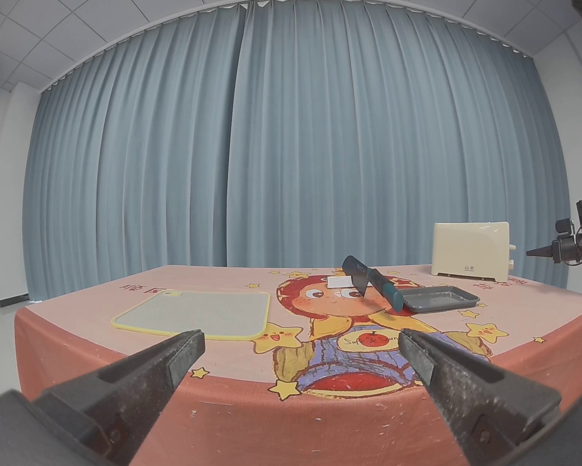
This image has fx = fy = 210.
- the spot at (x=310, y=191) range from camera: 1155 mm
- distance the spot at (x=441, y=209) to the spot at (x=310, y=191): 832 mm
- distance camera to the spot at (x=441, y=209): 1120 mm
